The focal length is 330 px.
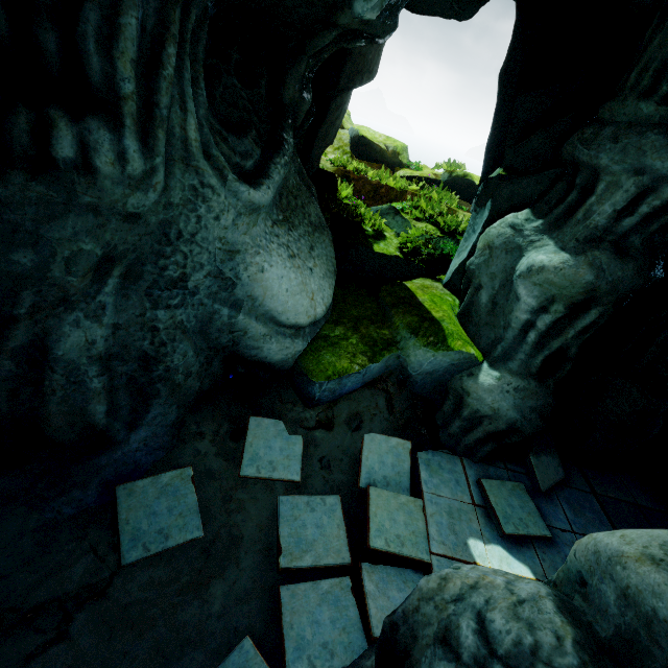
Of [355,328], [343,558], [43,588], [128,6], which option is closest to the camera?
[128,6]

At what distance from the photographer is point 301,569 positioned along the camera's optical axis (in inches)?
145

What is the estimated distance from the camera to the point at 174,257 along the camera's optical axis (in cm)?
338

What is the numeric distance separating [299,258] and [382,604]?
4.06 meters

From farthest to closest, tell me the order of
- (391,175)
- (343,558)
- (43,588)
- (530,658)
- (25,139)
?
(391,175) → (343,558) → (43,588) → (25,139) → (530,658)

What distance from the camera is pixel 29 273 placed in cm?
243

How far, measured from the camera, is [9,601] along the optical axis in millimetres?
2889

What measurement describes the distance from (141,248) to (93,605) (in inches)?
131

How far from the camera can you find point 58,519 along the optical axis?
3371 mm

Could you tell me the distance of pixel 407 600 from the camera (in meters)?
1.99

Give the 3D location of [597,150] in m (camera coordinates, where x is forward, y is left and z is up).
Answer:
(3.84, -3.03, 2.11)

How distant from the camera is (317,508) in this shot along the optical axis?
4.25 meters

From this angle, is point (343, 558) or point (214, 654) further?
point (343, 558)

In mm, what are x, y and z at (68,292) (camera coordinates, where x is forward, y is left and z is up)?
(2781, 2212, 343)

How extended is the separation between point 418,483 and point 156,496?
11.3ft

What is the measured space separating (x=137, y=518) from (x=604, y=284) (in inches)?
238

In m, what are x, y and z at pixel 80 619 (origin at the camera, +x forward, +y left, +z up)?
(2.97, 2.25, -2.54)

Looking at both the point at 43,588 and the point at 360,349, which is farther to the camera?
the point at 360,349

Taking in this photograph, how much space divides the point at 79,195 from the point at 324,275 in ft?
9.79

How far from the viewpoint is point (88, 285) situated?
2887mm

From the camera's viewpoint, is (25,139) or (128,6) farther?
(128,6)

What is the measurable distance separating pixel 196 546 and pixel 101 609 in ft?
2.90

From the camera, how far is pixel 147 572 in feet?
11.0
